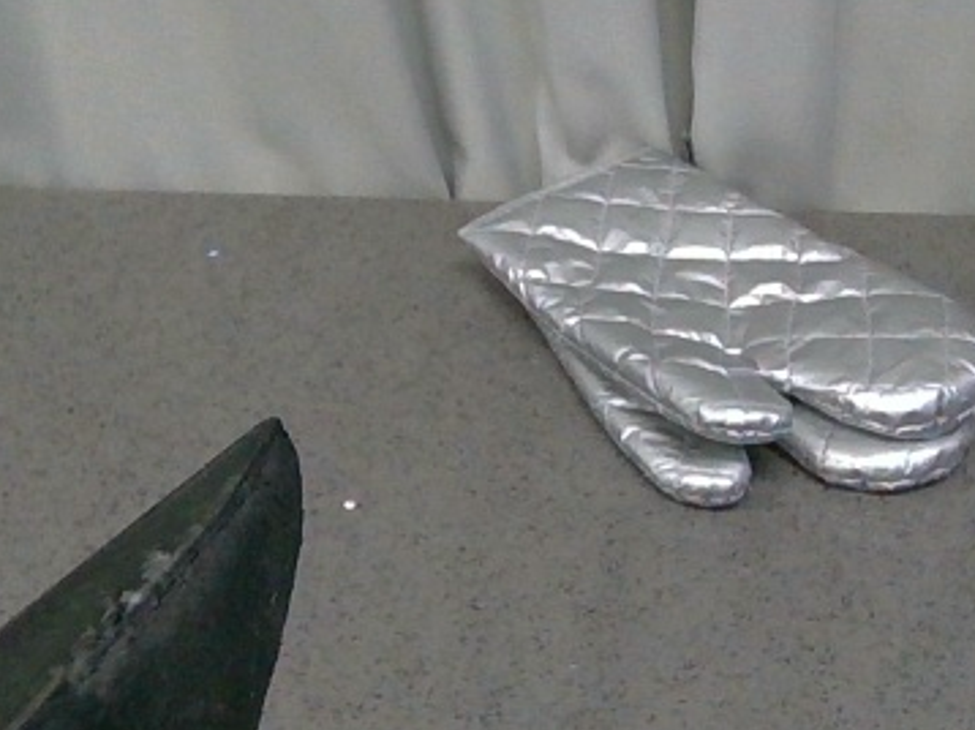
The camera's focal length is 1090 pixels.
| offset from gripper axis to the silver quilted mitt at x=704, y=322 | right 2.3 centimeters; down 23.8 centimeters |
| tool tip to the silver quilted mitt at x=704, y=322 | 44.2 centimeters |
